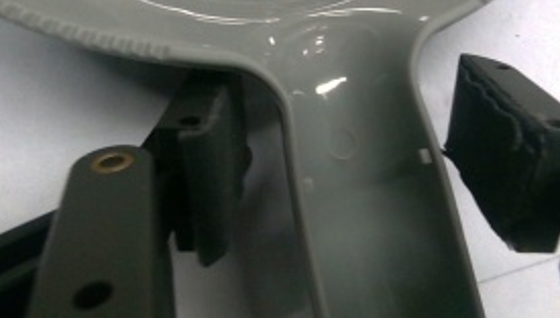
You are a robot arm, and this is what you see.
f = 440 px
Which one's further back, pixel (534, 141) or pixel (269, 164)?
Answer: pixel (269, 164)
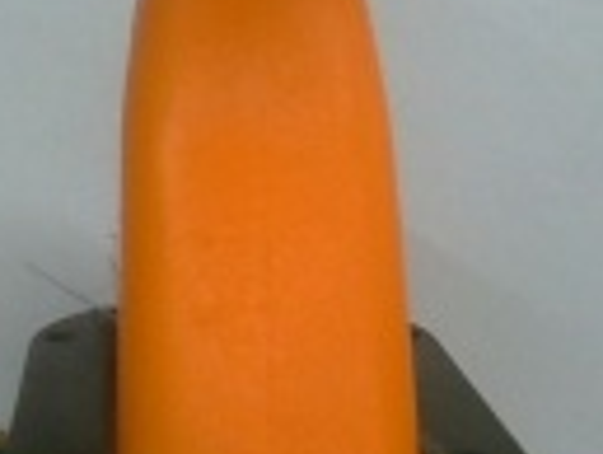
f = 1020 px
Which one's further back, pixel (254, 386) or pixel (423, 133)?
Answer: pixel (423, 133)
